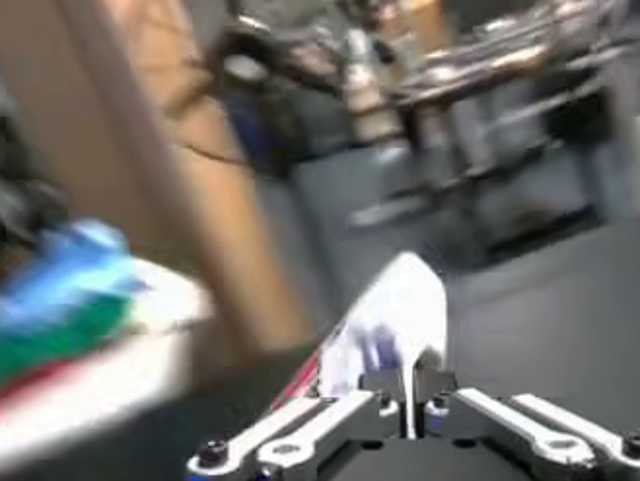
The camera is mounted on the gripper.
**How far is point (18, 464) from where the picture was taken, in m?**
Roughly 0.656 m from the viewpoint.

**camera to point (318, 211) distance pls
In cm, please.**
The camera is 452.9 cm from point (318, 211).

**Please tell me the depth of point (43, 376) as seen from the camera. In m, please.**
0.824 m from the camera.

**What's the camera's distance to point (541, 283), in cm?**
It's roughly 57.4 cm from the lens.

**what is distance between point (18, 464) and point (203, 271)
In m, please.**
Looks like 0.491 m.

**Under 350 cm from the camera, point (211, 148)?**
yep

